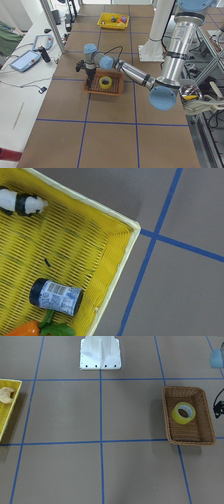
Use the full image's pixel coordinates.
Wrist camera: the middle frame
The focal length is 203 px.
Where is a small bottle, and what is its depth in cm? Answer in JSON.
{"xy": [56, 296], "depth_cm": 32.9}
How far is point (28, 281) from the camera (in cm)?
36.9
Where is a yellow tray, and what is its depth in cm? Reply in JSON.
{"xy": [118, 268], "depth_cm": 30.8}
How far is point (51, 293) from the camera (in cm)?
32.9
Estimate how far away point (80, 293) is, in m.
0.345
